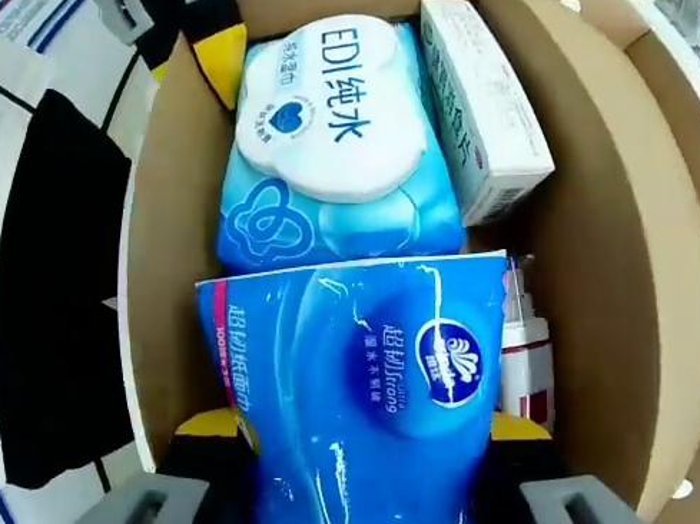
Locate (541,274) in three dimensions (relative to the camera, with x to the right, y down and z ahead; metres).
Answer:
(0.087, 0.004, 0.118)

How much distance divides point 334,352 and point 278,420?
0.083ft

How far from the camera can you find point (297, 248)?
109mm

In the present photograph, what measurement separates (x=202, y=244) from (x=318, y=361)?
7.7 centimetres

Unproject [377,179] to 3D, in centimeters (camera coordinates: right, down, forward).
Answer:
(0.9, -2.8, 9.9)

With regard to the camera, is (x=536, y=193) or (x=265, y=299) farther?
(x=536, y=193)

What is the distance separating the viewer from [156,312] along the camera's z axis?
8.3cm

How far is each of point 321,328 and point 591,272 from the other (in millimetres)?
96

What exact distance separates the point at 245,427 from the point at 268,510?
0.03m

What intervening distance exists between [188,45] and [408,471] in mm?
190

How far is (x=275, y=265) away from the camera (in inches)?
4.35

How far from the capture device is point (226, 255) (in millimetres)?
112

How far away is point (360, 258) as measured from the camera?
110mm

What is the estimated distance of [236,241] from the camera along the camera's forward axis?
111mm

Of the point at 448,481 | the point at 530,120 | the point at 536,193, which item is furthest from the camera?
the point at 536,193

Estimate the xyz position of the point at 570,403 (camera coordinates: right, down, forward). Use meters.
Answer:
(0.094, 0.058, 0.092)

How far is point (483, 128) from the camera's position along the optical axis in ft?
0.31

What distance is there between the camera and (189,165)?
11.0cm

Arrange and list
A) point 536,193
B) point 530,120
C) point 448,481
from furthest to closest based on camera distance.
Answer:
1. point 536,193
2. point 530,120
3. point 448,481

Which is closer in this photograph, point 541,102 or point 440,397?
point 440,397

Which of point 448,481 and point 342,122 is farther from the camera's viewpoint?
point 342,122

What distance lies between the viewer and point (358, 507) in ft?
0.21

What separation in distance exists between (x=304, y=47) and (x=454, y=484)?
0.597ft
